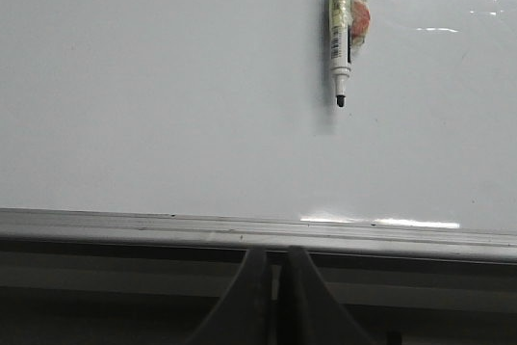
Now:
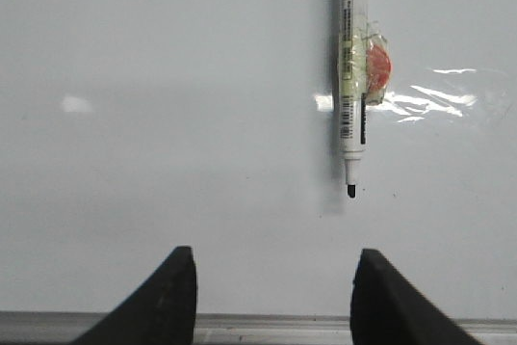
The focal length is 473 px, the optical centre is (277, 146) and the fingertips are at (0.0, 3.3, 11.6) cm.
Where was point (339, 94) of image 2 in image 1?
[330, 28]
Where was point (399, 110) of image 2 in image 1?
[378, 53]
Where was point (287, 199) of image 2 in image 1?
[286, 120]
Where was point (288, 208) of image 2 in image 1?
[286, 127]
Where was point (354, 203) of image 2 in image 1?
[343, 125]
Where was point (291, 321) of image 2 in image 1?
[288, 225]
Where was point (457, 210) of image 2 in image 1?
[429, 134]
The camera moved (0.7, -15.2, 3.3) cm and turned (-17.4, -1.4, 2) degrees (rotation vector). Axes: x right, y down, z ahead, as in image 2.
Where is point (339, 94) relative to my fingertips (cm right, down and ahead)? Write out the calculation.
Match in image 1: (330, 28)
Lens distortion: small
Without the rotation = (330, 28) rotated by (17.4, 1.4, -2) degrees = (342, -146)
Shift in y = -146 − 94 = -240 px
Pixels from centre = -146 − 146 = -292 px
Depth = (focal length × move down − pixels from centre × move ahead) / shift = (473 × (-15.2) − (-292) × 3.3) / (-240) = (-7189.6 − (-963.6)) / (-240) = -6226 / (-240) = 25.9 cm
Right of the camera = (x − centre x) × depth / focal length = (339 − 277) × 25.9 / 473 = 3.4 cm
Down from the camera = (y − centre y) × depth / focal length = (94 − 146) × 25.9 / 473 = -2.8 cm
From the fingertips = (right, down, depth) − fingertips = (3.4, -2.8, 25.9) − (0.0, 3.3, 11.6) = (3.4, -6.1, 14.3) cm
Is that point where the fingertips would close? no
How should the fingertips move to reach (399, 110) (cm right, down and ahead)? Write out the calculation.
Match in image 1: (378, 53)
Lens distortion: small
Without the rotation = (378, 53) rotated by (17.4, 1.4, -2) degrees = (397, -117)
Shift in y = -117 − 110 = -227 px
Pixels from centre = -117 − 146 = -263 px
Depth = (focal length × move down − pixels from centre × move ahead) / shift = (473 × (-15.2) − (-263) × 3.3) / (-227) = (-7189.6 − (-867.9)) / (-227) = -6321.7 / (-227) = 27.8 cm
Right of the camera = (x − centre x) × depth / focal length = (399 − 277) × 27.8 / 473 = 7.2 cm
Down from the camera = (y − centre y) × depth / focal length = (110 − 146) × 27.8 / 473 = -2.1 cm
From the fingertips = (right, down, depth) − fingertips = (7.2, -2.1, 27.8) − (0.0, 3.3, 11.6) = (7.2, -5.4, 16.2) cm
Is that point where the fingertips would close? no
